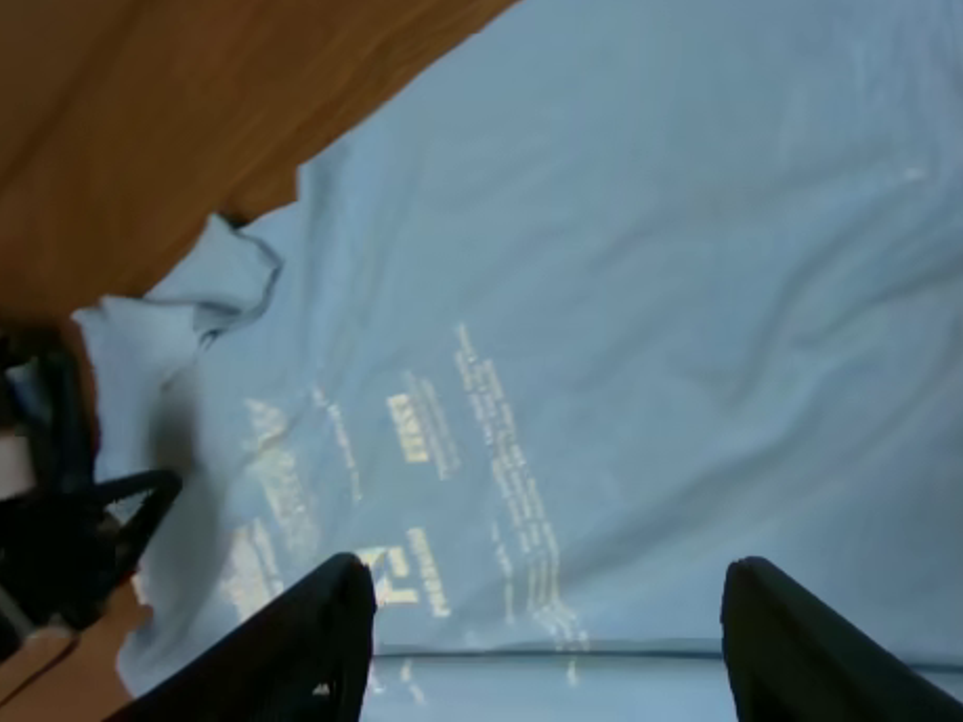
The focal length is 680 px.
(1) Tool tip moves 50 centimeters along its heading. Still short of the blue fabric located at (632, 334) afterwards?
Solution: no
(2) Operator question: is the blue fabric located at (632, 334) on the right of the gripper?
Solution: yes
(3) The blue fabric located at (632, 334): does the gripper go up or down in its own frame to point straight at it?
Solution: down
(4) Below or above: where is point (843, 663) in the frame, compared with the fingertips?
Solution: below
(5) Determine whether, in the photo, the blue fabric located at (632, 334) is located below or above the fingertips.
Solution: above
